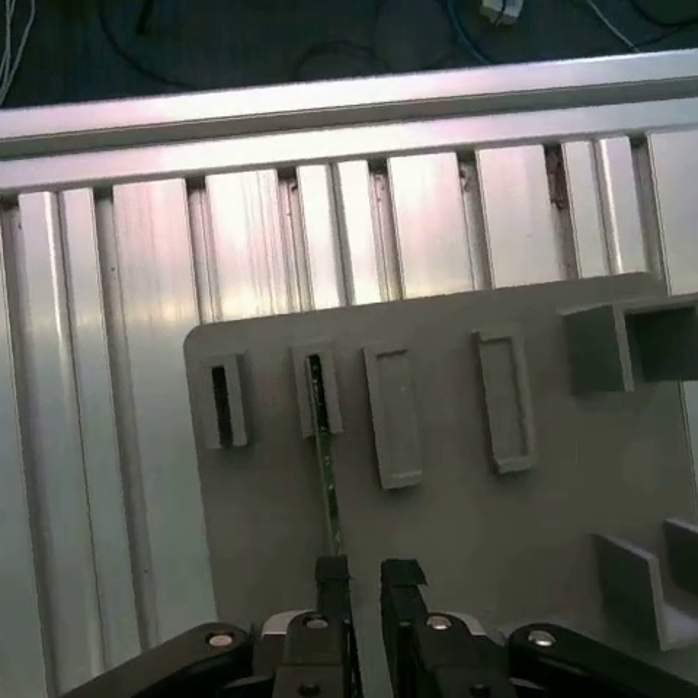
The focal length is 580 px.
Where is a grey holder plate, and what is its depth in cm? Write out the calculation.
Location: (484, 461)
Edges: (208, 533), (693, 476)
Apparent size = √((693 − 208)² + (533 − 476)²) = 488 px
Real size ≈ 20.8 cm
Distance from the camera = focal length × real size / apparent size = 580 × 20.8 / 488 = 24.7 cm
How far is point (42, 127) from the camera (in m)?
0.245
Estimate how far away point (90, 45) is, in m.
1.072
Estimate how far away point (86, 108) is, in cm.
24.7
